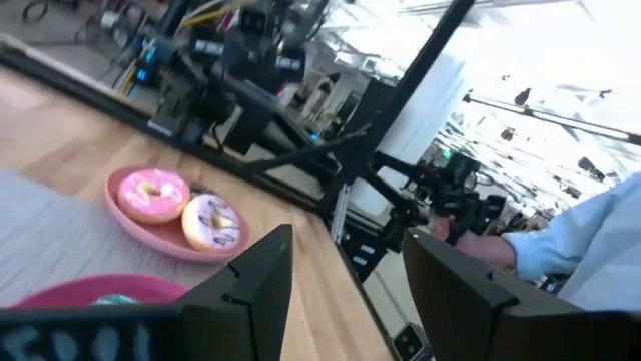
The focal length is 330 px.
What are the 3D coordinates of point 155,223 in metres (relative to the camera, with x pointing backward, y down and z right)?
(-0.369, 0.045, -0.192)

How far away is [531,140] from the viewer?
340.2 cm

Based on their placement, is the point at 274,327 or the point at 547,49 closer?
the point at 274,327

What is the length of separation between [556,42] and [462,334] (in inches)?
157.15

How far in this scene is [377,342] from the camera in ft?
1.42

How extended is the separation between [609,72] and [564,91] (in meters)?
0.40

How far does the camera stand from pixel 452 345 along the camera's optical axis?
0.249ft

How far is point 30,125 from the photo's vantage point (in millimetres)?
380

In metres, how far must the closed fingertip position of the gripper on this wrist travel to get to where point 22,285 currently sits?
0.26

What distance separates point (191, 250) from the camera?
0.35 metres

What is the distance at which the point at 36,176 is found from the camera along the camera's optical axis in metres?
0.32

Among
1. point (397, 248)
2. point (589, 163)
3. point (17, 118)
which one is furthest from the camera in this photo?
point (589, 163)

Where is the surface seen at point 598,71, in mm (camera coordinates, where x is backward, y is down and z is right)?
(-2972, -1036, 2549)

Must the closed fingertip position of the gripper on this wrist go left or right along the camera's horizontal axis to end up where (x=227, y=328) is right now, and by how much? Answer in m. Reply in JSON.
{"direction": "left", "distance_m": 0.024}

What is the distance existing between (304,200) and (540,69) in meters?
3.85

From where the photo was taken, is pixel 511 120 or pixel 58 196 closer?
pixel 58 196

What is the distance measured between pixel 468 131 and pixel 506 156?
0.52 m

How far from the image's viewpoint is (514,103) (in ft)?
11.77

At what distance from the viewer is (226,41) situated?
50.8 centimetres

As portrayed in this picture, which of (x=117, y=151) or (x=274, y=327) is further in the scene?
(x=117, y=151)

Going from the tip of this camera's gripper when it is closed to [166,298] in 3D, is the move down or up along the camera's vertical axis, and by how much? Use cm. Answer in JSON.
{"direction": "down", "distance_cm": 8.3}

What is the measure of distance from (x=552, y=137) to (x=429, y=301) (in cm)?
396.7

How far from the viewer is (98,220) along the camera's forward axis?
323 mm

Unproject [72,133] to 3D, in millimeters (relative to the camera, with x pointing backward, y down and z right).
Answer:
(-418, -65, -327)

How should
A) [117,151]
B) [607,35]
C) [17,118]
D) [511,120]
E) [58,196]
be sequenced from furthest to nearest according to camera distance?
1. [511,120]
2. [607,35]
3. [117,151]
4. [17,118]
5. [58,196]

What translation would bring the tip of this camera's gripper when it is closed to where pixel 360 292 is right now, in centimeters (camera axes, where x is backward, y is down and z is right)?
(-41.6, 15.7, 4.9)

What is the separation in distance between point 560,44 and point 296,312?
3.83 m
